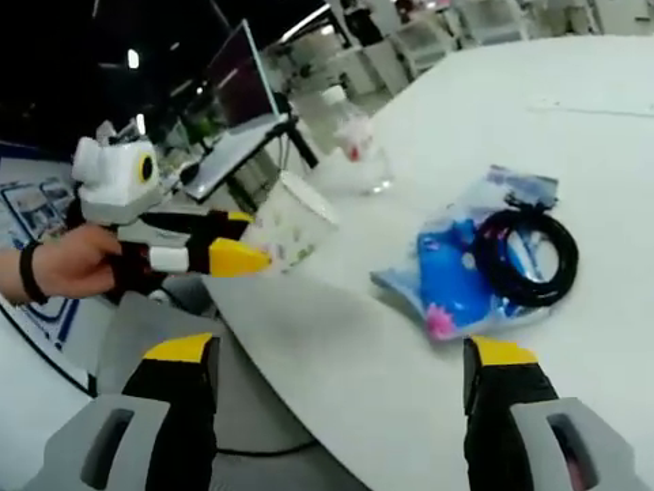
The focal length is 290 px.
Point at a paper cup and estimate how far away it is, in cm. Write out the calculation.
Location: (295, 218)
Endpoints: (264, 202), (312, 251)
Size in the image = √((312 - 264)² + (251 - 202)²) = 69 px
Real size ≈ 5.5 cm
Distance from the camera = focal length · real size / size in the image = 290 · 5.5 / 69 = 23.1 cm
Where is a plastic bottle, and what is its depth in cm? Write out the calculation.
Location: (352, 135)
Endpoints: (340, 146), (371, 132)
Size in the image = √((371 - 340)² + (146 - 132)²) = 34 px
Real size ≈ 5.1 cm
Distance from the camera = focal length · real size / size in the image = 290 · 5.1 / 34 = 43.5 cm
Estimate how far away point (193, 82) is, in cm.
367.0
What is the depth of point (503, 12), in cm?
178.4
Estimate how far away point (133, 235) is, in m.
0.194
